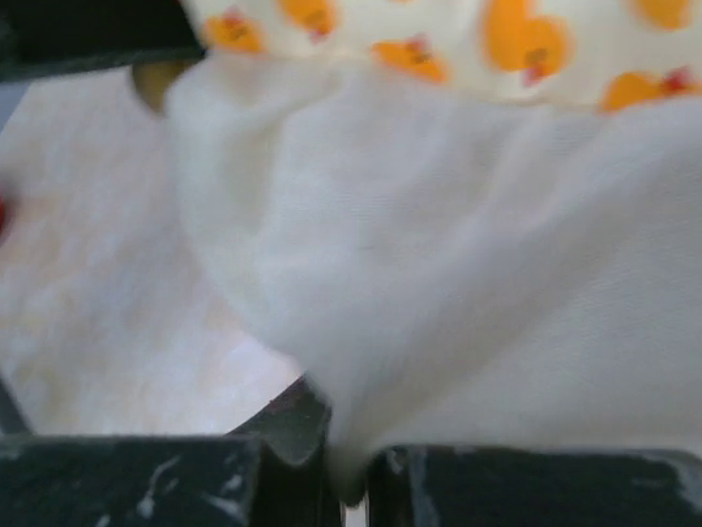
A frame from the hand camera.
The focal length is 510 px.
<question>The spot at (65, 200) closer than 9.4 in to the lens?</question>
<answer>no</answer>
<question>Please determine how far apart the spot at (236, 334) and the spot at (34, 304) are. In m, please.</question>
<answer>I get 0.184 m.</answer>
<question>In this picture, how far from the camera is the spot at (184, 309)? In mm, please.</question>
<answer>Estimated at 275 mm.</answer>
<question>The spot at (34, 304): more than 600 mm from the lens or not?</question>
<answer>no</answer>
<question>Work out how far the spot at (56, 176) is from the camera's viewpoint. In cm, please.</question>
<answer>Estimated at 38.4 cm.</answer>
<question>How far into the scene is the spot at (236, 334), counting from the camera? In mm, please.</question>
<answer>It's about 252 mm away.</answer>
